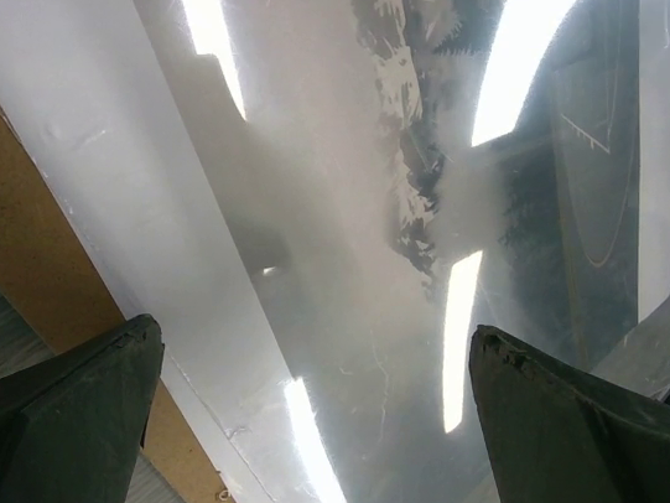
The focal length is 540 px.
What depth would a depth sensor at the camera report for the point at (508,406)?
Answer:
11.6 cm.
What depth would a depth sensor at the camera report for the point at (603,238)?
Answer:
29.6 cm.
What depth would a depth sensor at the camera report for the point at (151,92)?
Answer:
13.5 cm.
What depth would a depth sensor at the camera report for the point at (169,409)?
Answer:
16.0 cm.
What depth would a depth sensor at the camera report for the point at (606,46)?
Answer:
24.9 cm.
What depth would a depth sensor at the camera report for the point at (268,472)?
Answer:
19.1 cm.
Tell me the distance from the viewpoint to the point at (274,14).
Answer:
14.9 cm.
